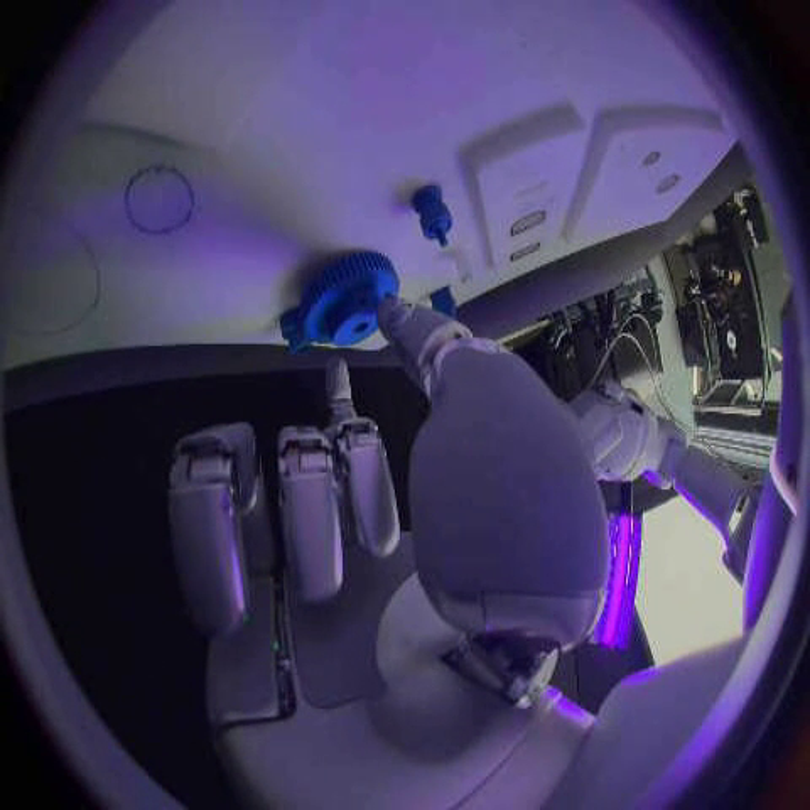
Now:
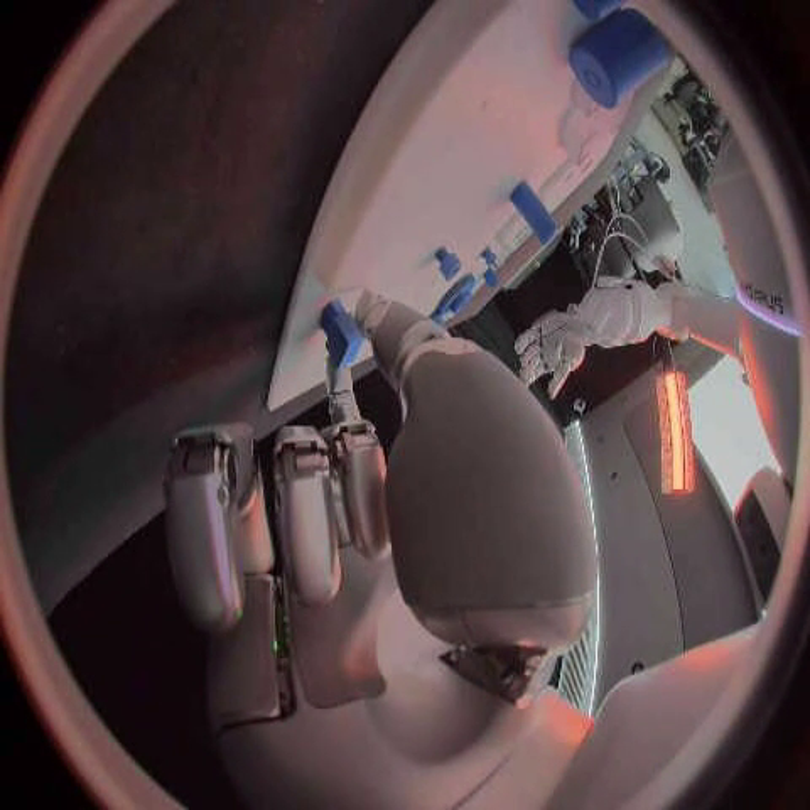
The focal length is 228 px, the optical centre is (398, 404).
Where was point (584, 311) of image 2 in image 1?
[580, 420]
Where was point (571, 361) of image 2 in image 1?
hidden
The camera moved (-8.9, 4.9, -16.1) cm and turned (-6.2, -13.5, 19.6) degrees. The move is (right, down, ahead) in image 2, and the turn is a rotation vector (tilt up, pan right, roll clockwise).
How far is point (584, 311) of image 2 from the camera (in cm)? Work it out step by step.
Match in image 1: (580, 420)
Lens distortion: too large to triangulate
Depth by eye ≈ 32.6 cm
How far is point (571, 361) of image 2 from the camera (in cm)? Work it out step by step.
Match in image 1: hidden, so can't triangulate
Depth by eye ≈ 34.9 cm
